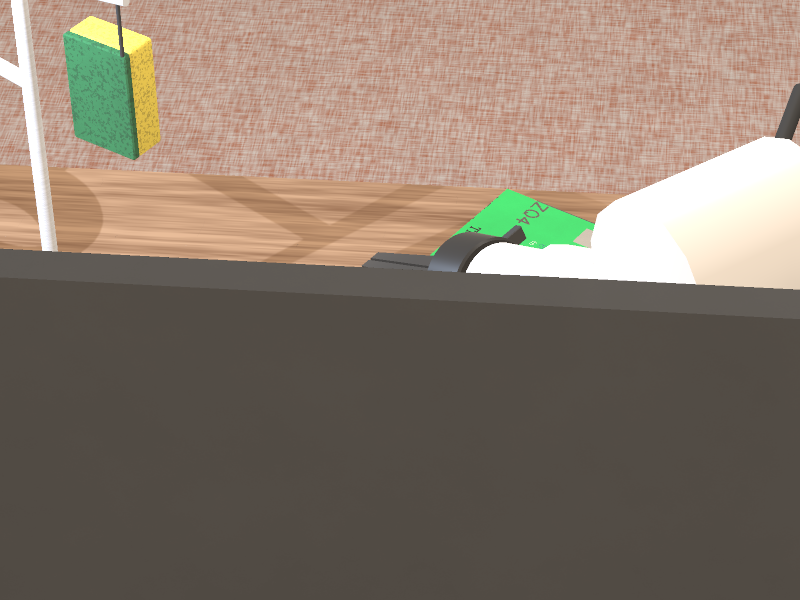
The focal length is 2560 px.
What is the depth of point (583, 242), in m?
2.051
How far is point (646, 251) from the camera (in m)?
1.234
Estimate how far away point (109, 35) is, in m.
1.747
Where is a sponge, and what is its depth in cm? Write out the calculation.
Pixel: (112, 87)
Endpoints: (105, 21), (118, 153)
Apparent size = sqrt((118 - 105)^2 + (153 - 21)^2) = 133 px
Actual size: about 9.2 cm
Distance from the camera = focal length * actual size / apparent size = 2560 * 9.2 / 133 = 177.1 cm
